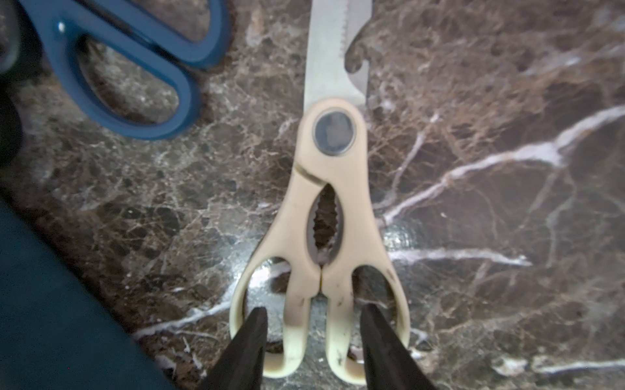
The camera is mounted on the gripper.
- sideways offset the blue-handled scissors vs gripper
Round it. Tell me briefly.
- Estimate: 9 centimeters to the left.
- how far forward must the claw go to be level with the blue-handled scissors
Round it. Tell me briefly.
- The blue-handled scissors is 3 centimeters ahead.
